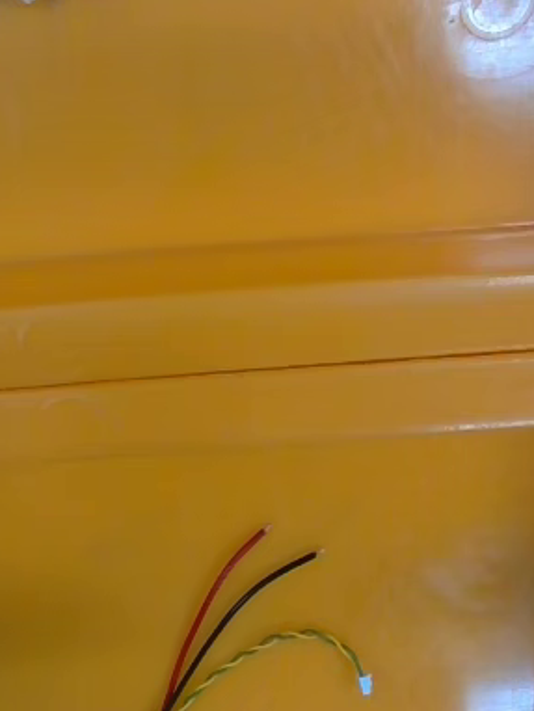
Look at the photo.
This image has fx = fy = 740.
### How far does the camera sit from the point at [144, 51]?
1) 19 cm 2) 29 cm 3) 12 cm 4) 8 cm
1

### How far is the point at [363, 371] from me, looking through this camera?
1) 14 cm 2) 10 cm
1

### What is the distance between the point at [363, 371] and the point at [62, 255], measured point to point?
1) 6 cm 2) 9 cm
2

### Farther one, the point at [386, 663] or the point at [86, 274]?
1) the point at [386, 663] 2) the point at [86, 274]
1

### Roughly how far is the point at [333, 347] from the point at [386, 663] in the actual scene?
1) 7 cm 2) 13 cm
2

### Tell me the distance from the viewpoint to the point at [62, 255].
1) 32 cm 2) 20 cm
2

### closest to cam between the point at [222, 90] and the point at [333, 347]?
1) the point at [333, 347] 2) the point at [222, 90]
1

